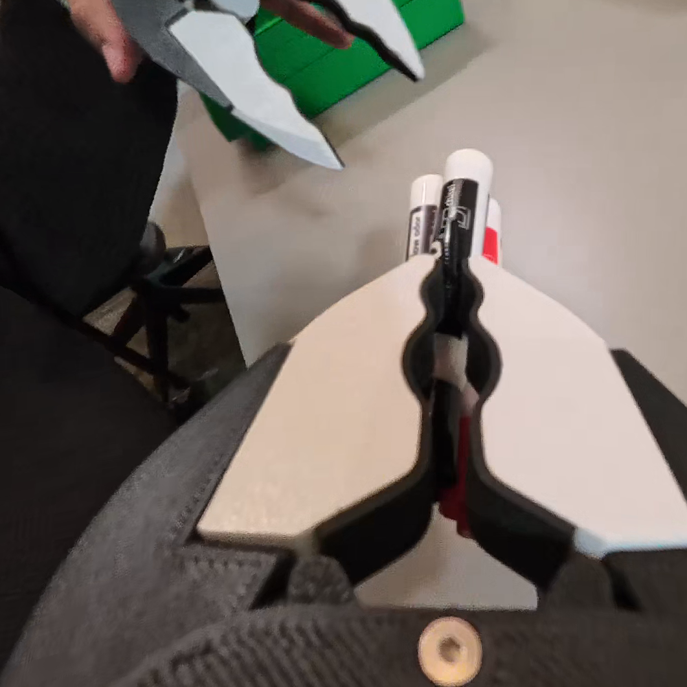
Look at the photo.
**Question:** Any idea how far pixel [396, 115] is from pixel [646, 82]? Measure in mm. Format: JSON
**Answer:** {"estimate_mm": 231}

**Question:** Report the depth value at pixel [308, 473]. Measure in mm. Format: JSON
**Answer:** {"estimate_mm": 77}

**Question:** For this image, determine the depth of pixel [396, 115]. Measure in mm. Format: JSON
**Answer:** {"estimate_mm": 485}

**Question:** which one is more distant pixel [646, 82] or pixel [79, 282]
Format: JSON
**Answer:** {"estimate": "pixel [79, 282]"}

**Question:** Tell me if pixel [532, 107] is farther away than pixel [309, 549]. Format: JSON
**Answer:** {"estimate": true}

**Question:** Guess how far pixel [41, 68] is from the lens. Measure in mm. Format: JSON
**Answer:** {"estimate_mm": 326}

